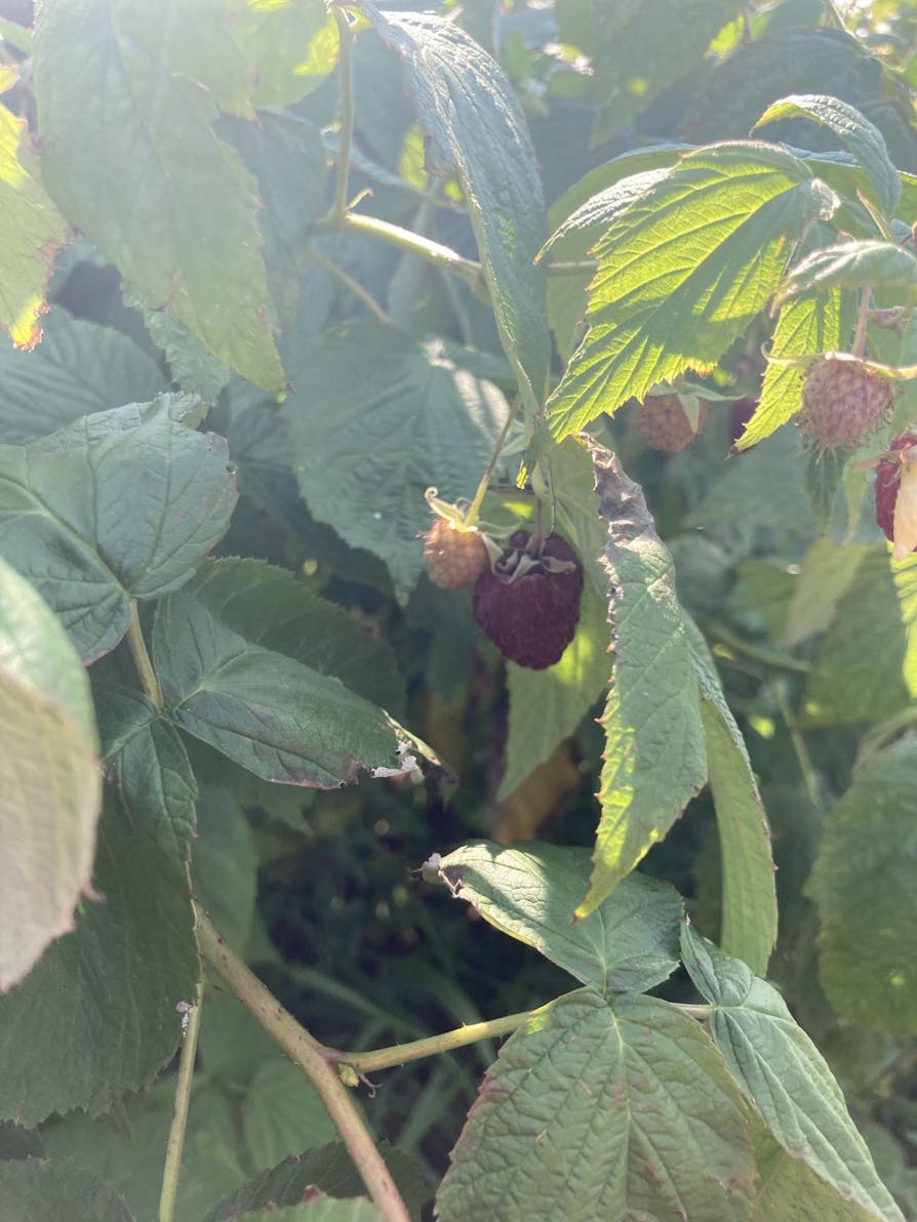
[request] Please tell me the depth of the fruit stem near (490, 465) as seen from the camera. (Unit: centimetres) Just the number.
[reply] 25.3
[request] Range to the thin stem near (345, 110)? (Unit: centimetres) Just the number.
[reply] 26.6
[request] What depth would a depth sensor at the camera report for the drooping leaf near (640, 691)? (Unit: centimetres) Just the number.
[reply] 20.7
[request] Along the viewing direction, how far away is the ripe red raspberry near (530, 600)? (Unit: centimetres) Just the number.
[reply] 25.3
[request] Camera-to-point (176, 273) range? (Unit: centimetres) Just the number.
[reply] 22.8
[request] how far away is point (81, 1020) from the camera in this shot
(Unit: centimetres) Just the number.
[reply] 22.6
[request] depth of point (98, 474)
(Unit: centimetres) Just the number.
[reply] 23.4
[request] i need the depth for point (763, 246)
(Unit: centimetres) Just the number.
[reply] 22.9
